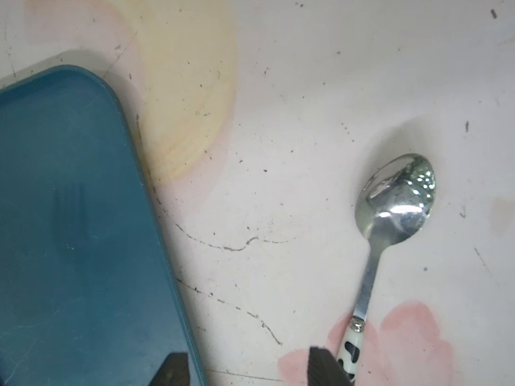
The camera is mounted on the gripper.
For the blue tray near 20,175 to come late in a sideways sweep across the picture, which side should the sweep start on, right or left?
Options: left | right
right
Would the horizontal pixel coordinate of the centre be larger than that of the blue tray near 20,175?
Options: yes | no
yes
